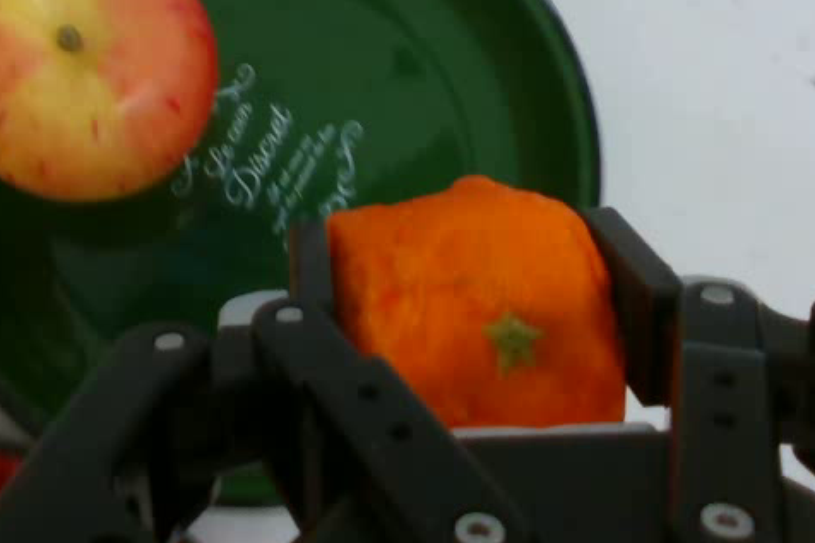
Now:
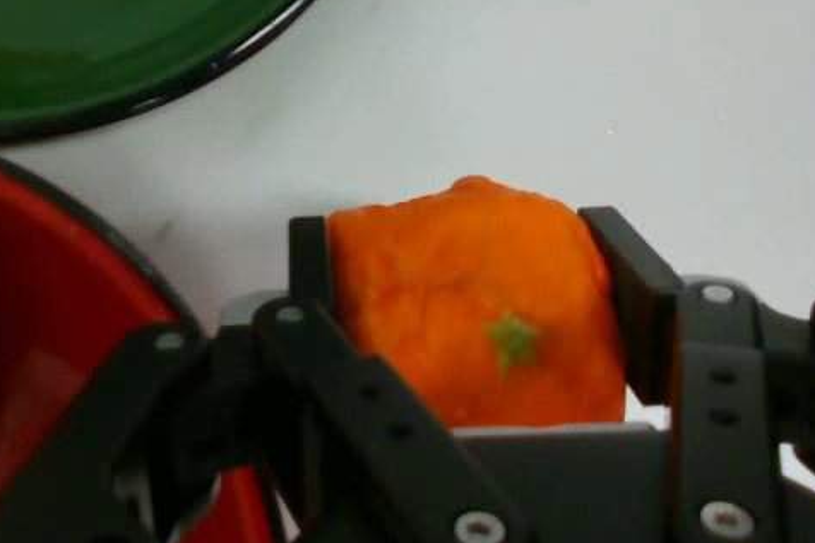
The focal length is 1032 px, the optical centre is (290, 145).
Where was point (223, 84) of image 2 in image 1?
hidden
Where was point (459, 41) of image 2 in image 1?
hidden
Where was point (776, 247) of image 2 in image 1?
out of view
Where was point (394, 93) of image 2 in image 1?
hidden
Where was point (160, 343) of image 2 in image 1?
on the gripper
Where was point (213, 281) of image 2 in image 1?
out of view
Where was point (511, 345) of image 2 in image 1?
moved
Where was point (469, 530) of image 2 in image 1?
on the gripper
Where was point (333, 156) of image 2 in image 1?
out of view
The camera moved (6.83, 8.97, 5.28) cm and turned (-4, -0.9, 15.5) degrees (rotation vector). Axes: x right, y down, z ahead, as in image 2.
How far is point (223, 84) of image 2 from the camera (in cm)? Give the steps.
Match in image 1: hidden, so can't triangulate
Depth by eye: about 28.7 cm
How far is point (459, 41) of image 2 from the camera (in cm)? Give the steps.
Match in image 1: hidden, so can't triangulate
Depth by eye: about 28.9 cm
